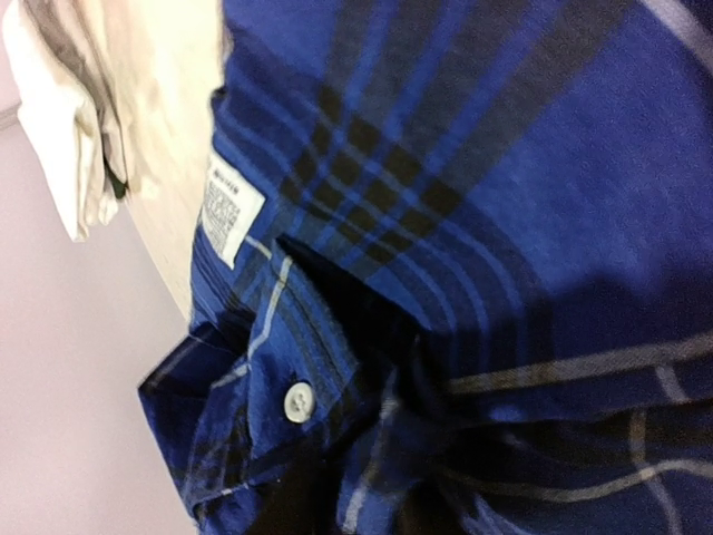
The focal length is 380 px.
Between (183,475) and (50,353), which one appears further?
(50,353)

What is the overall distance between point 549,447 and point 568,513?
18 mm

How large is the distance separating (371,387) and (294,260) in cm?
4.7

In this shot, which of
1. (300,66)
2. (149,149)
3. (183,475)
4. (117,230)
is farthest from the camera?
(117,230)

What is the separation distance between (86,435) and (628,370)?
2.169 ft

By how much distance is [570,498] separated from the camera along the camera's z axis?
6.2cm

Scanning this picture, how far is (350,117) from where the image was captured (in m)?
0.067

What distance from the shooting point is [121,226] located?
0.554 m

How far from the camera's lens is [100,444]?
45.5 cm

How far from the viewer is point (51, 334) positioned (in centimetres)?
46.0

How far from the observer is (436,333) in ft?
0.298

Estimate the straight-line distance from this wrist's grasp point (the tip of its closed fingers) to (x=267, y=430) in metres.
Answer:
0.032

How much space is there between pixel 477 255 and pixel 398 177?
0.021 metres

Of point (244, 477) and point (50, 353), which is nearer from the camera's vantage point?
point (244, 477)

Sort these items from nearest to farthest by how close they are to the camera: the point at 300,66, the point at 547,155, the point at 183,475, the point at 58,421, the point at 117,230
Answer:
the point at 547,155 → the point at 300,66 → the point at 183,475 → the point at 58,421 → the point at 117,230

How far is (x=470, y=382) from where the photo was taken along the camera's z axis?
7.6 centimetres

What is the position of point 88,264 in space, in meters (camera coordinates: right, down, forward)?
(-0.431, 0.005, 0.514)

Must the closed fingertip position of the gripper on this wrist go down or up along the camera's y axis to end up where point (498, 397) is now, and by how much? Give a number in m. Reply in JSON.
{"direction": "up", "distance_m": 0.026}

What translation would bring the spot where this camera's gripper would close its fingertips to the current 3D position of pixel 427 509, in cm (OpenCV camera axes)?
(1.4, -0.5, -3.2)

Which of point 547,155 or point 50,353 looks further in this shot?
point 50,353

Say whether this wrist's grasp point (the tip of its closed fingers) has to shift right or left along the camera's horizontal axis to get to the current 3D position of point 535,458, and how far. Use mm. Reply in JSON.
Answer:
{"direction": "right", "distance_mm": 39}

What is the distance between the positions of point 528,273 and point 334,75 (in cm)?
4.8

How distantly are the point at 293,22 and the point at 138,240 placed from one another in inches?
24.19

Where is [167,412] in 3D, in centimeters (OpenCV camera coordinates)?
(-8.5, 6.9, 15.1)

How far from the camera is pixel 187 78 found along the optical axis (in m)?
0.153

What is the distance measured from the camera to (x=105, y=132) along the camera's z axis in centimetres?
32.3

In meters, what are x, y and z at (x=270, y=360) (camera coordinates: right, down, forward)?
(-0.029, 0.034, 0.127)
